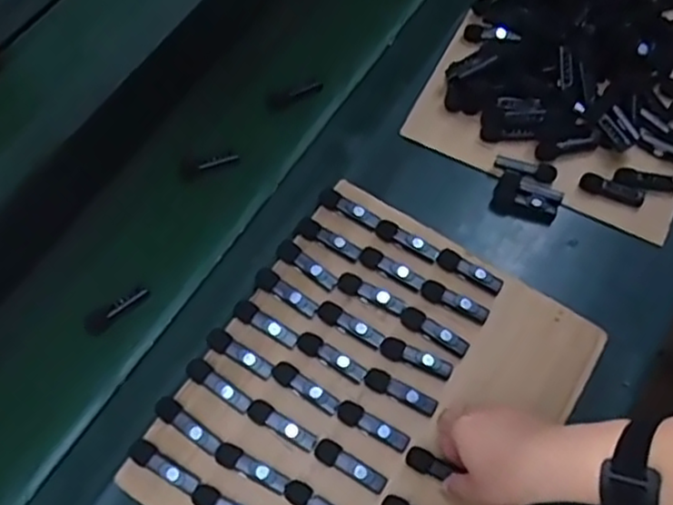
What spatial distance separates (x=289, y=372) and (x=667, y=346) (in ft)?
2.262

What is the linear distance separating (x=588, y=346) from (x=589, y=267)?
4.05 inches

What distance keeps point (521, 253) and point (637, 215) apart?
12.7 cm

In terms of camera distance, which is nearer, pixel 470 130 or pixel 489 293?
pixel 489 293

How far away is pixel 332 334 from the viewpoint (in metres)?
0.621

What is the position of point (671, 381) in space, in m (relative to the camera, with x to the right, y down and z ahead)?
(0.524, 0.201, 1.076)

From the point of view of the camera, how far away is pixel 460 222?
71.4 cm

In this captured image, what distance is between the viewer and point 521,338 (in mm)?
628

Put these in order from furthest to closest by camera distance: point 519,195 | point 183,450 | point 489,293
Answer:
point 519,195 > point 489,293 > point 183,450

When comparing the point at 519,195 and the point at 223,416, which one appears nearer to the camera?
the point at 223,416

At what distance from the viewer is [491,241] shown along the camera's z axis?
0.700 metres

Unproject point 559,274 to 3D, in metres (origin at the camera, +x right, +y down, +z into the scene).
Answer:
(0.224, 0.022, 0.689)

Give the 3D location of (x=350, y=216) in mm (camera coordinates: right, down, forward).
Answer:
(13, -35, 671)

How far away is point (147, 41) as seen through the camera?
0.788 metres

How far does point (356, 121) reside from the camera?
0.750 meters

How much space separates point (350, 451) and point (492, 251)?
9.93 inches

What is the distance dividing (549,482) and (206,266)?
0.389m

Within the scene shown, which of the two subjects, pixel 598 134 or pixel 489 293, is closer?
pixel 489 293

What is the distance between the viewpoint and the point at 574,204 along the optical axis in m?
0.710

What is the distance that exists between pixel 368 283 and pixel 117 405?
25.3cm

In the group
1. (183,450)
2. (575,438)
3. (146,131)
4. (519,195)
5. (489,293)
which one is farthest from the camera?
(146,131)

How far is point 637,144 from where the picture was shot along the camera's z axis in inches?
28.72

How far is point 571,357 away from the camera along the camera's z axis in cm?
61.9
